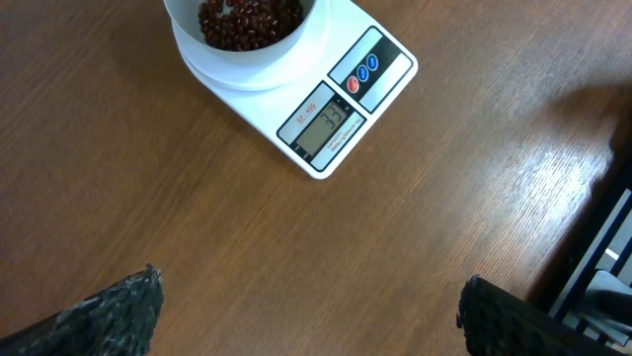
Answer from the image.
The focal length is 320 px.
Q: Is the scale at [312, 97] on the gripper's line, within 2 cm? Answer yes or no.
A: yes
Q: If the gripper moves 30 cm in the direction it points, is it still short of the scale at [312, 97], or not? Answer yes or no.
A: no
Q: Robot, how far forward along the approach axis is the display at [332, 117] from your fingertips? (Unit: centimeters) Tell me briefly.
A: 22.2 cm along the approach axis.
Q: Is the gripper pointing at the display at [332, 117] tightly enough, meaning within 3 cm? Answer yes or no.
A: yes
